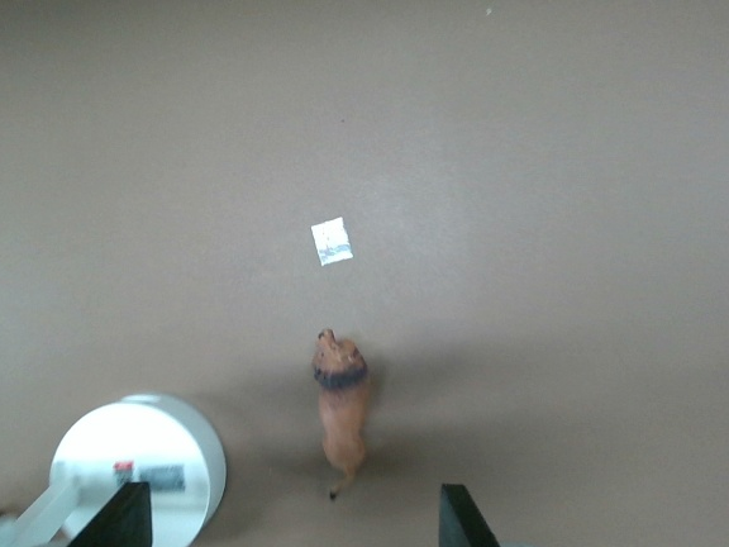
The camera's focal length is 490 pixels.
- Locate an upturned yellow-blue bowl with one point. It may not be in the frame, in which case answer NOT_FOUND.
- NOT_FOUND
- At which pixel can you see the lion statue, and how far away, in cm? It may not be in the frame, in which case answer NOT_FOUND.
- x=339, y=405, 30.6 centimetres
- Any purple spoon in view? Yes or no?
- No
